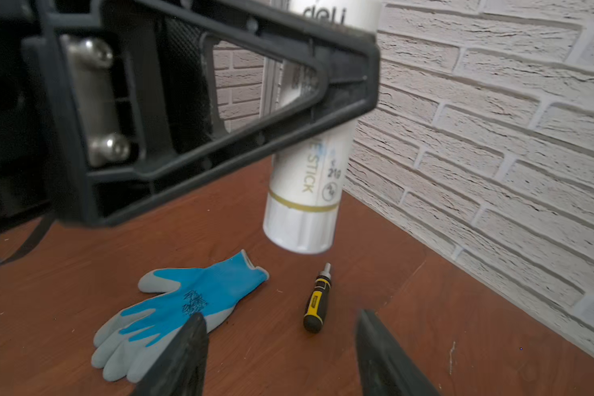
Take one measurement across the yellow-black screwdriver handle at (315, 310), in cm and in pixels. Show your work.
Actual size ≈ 8.0 cm
Edges: (311, 332), (323, 275)
Size in pixels = √((323 − 311)² + (332 − 275)²) = 58 px
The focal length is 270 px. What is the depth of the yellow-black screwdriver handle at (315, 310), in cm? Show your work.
Distance from the camera = focal length × actual size ÷ size in pixels = 270 × 8.0 ÷ 58 = 37.2 cm
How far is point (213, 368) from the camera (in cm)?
32.3
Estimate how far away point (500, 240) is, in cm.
49.2
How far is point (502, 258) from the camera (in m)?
0.494
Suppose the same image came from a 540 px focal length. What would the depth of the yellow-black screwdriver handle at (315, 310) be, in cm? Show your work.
Distance from the camera = focal length × actual size ÷ size in pixels = 540 × 8.0 ÷ 58 = 74.5 cm
